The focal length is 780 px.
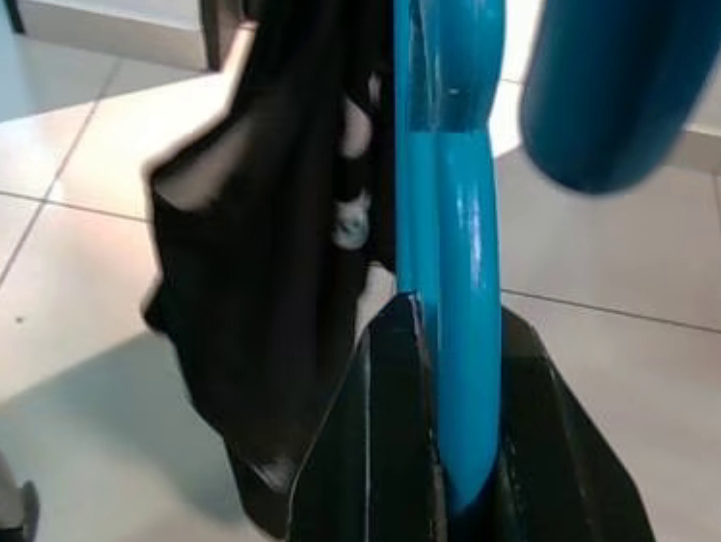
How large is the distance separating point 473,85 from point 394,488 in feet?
0.122

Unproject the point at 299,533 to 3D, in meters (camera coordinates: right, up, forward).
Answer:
(-0.005, -0.023, 0.070)

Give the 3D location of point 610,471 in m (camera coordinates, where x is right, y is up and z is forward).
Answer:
(0.024, -0.019, 0.076)

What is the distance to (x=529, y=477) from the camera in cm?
7.0

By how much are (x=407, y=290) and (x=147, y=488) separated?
3.132 ft

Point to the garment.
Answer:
(274, 265)

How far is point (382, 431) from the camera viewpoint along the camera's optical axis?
70 mm

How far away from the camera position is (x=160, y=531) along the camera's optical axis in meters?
0.947

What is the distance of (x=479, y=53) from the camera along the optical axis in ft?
0.229

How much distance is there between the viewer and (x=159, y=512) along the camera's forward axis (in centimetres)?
95.8

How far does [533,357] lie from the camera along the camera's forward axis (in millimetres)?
81

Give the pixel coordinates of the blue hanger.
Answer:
[453, 149]

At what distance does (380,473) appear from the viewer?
0.221 feet

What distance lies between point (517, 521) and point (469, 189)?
3.1cm

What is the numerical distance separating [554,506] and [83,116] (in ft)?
4.390

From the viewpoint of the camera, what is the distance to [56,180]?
121.3 cm
